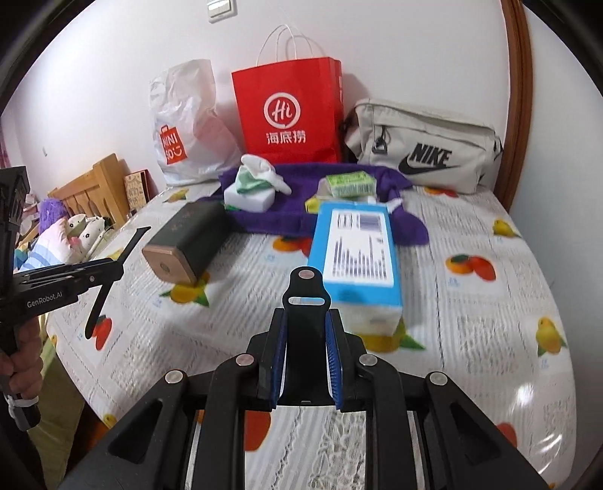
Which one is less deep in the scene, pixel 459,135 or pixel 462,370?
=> Pixel 462,370 is closer.
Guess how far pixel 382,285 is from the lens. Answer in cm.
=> Estimated at 19 centimetres.
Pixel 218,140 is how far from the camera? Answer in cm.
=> 48 centimetres or so.
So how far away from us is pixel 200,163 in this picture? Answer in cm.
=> It's about 49 centimetres away.
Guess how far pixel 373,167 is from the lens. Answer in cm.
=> 44 centimetres or so.
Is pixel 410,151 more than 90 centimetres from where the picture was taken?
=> no
